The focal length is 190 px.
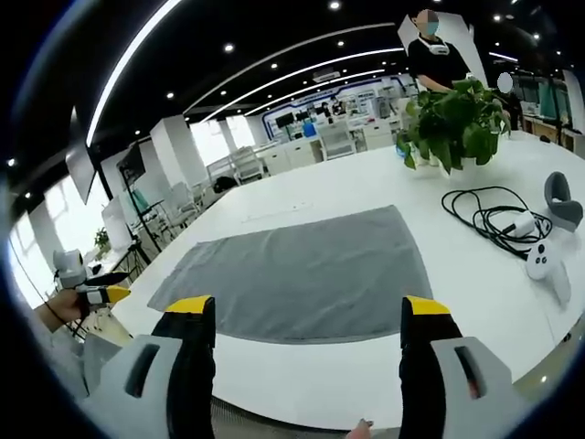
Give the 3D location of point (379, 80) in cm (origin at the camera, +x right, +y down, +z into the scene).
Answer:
(262.5, -453.8, 509.7)

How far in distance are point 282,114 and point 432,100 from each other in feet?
20.566

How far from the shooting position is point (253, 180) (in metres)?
3.142

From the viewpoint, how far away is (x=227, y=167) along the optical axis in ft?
10.119

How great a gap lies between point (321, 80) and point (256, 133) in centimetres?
284.4

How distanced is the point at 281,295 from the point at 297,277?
5.0 cm

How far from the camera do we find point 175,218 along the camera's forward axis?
9.772ft

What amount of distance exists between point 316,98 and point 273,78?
69.36 inches

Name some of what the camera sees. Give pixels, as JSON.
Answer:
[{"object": "cable", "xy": [489, 219]}, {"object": "white controller", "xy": [541, 261]}]

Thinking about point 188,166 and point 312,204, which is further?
point 188,166

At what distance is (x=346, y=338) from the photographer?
223 millimetres

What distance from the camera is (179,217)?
116.28 inches

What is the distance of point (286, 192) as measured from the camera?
0.860m

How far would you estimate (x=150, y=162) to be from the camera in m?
3.876

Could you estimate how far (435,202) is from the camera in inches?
16.17

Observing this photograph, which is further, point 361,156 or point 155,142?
point 155,142

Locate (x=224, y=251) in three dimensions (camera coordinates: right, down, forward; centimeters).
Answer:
(-24.1, 11.6, 55.7)

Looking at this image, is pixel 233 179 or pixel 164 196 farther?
pixel 164 196
